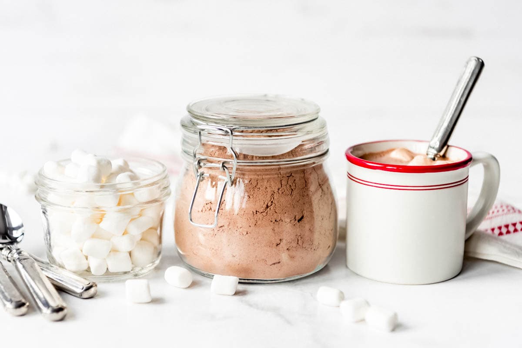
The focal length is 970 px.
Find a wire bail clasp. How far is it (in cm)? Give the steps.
Location: (204, 164)
Edge pixels: (204, 227), (217, 126)
Size in pixels = sqrt((217 - 204)^2 + (227 - 126)^2) = 102 px
Actual size: about 6.7 cm
Distance = focal length * actual size / size in pixels = 970 * 6.7 / 102 = 63.7 cm
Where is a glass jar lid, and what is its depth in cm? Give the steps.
Location: (254, 128)
Edge pixels: (182, 128), (326, 130)
Size in pixels = sqrt((326 - 182)^2 + (130 - 128)^2) = 144 px
Actual size: about 9.5 cm
Distance = focal length * actual size / size in pixels = 970 * 9.5 / 144 = 64.0 cm
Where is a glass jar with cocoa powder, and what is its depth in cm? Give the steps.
Location: (255, 190)
Edge pixels: (248, 96), (262, 282)
Size in pixels = sqrt((262 - 248)^2 + (282 - 96)^2) = 187 px
Actual size: about 12.3 cm
Distance = focal length * actual size / size in pixels = 970 * 12.3 / 187 = 63.8 cm
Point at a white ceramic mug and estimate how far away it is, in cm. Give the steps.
Location: (413, 213)
Edge pixels: (346, 253), (497, 163)
Size in pixels = sqrt((497 - 346)^2 + (253 - 163)^2) = 176 px
Actual size: about 11.7 cm
Distance = focal length * actual size / size in pixels = 970 * 11.7 / 176 = 64.5 cm
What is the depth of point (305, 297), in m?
0.63
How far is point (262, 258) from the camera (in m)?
0.64
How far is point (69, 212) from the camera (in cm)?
65.1
